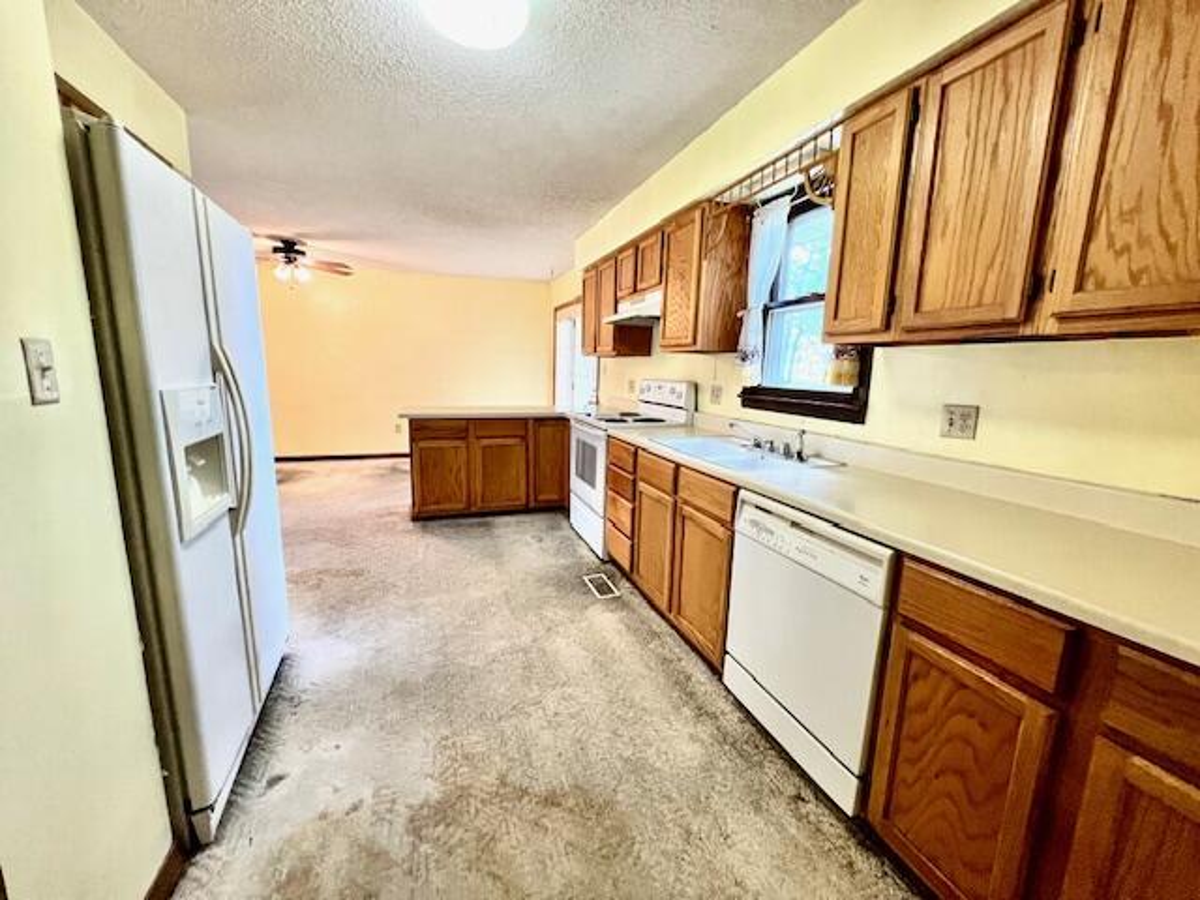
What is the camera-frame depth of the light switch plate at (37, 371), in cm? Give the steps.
Edge pixels: (35, 337), (47, 405)
Physical size across the line of sight ≈ 12.6 cm
Size in pixels = √((47 − 35)² + (405 − 337)²) = 69 px
Focal length ≈ 490 px
Distance from the camera = focal length × physical size ÷ size in pixels = 490 × 12.6 ÷ 69 = 89.5 cm
